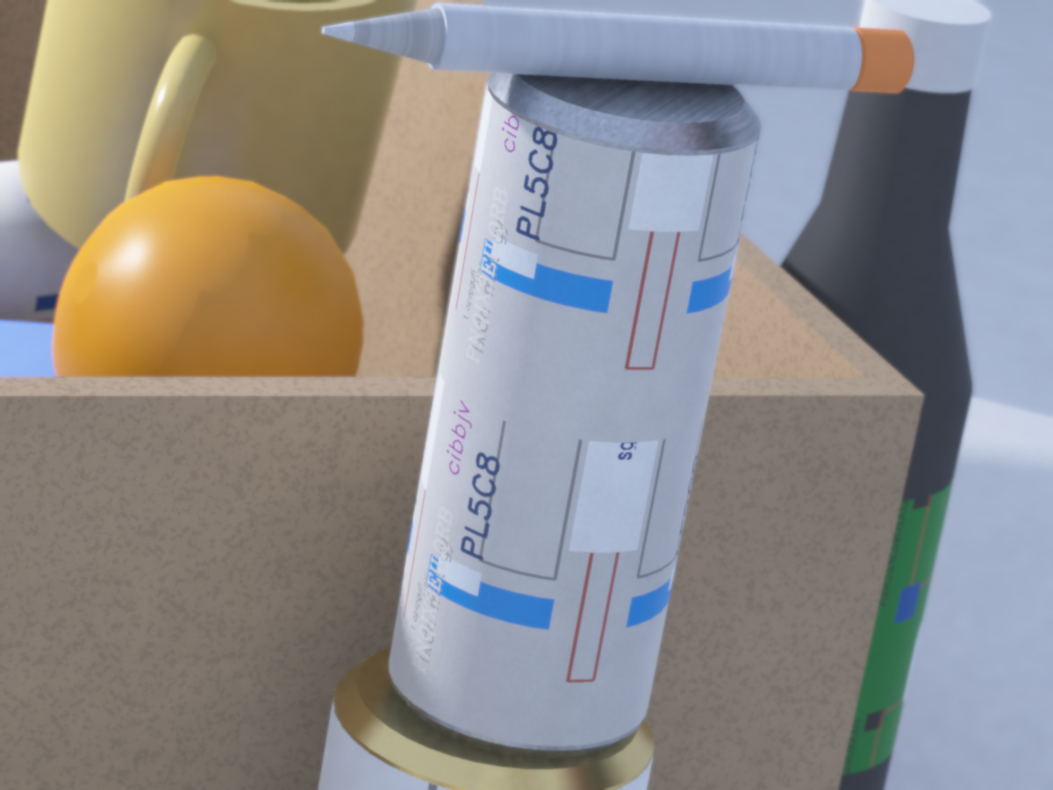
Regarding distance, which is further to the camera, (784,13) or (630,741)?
(784,13)

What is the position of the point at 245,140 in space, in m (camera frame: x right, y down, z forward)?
(-0.070, -0.063, 0.994)

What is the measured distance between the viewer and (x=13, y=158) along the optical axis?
47.49 inches

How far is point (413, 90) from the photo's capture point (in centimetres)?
112.5

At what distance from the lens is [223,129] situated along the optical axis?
3.251ft

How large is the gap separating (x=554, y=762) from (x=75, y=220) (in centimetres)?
28.1

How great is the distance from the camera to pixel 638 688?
0.798 metres

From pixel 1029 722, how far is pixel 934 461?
18.8 centimetres

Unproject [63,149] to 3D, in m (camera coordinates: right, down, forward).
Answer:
(-0.117, -0.062, 1.014)

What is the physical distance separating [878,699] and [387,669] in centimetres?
20.9

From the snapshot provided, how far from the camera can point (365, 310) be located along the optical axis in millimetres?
1159

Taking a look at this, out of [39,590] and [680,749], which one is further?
[680,749]

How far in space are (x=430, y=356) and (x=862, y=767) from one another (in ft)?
0.620

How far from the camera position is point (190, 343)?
0.891 meters

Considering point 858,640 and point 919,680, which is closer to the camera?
point 858,640

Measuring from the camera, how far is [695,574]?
2.878ft

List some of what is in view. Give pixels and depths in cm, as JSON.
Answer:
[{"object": "marker", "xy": [641, 47], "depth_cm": 75.9}, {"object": "mug", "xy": [204, 104], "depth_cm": 98.7}]

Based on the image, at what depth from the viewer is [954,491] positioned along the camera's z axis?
4.227 feet
